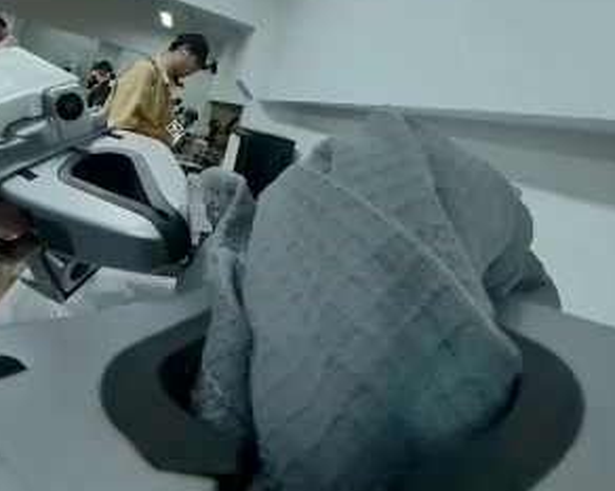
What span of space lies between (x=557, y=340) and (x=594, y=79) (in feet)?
2.09

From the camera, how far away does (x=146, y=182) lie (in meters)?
0.16

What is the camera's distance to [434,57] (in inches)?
30.02

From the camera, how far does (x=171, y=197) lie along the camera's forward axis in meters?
0.15

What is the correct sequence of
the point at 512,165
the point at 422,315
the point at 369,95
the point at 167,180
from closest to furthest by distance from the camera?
1. the point at 422,315
2. the point at 167,180
3. the point at 512,165
4. the point at 369,95

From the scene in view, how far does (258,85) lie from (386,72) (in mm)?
1989

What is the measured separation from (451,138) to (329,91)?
71.5cm

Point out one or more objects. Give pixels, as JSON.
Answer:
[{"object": "grey garment", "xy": [375, 262]}]

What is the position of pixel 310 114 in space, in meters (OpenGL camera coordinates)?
(0.009, 0.816, -1.904)

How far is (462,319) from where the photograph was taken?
0.225ft

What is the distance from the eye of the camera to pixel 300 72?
5.750 ft

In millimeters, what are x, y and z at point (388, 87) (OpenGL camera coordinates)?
(276, 527, -964)

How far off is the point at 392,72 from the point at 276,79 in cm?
151.9

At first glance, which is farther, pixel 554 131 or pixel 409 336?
pixel 554 131

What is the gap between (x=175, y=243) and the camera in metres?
0.14

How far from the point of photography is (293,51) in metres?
1.90

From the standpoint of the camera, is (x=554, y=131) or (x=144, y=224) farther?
(x=554, y=131)

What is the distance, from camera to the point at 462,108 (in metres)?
0.69
